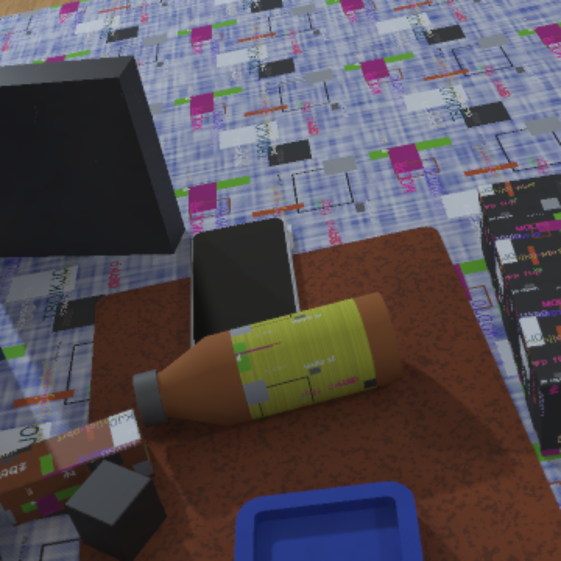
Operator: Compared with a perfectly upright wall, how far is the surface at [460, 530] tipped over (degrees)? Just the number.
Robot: 90
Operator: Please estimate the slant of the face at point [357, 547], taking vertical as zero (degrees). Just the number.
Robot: 90
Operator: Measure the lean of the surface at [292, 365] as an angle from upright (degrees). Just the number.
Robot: 38
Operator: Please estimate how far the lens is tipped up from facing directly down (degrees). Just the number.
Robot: 53
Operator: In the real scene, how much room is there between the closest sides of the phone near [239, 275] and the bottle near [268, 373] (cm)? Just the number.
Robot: 1.0
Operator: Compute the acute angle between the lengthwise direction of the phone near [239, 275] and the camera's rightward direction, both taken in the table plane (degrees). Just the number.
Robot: 85
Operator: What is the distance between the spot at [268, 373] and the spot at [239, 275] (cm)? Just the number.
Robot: 14.0
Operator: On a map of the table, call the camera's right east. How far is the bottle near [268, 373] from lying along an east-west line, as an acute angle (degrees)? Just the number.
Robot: 10
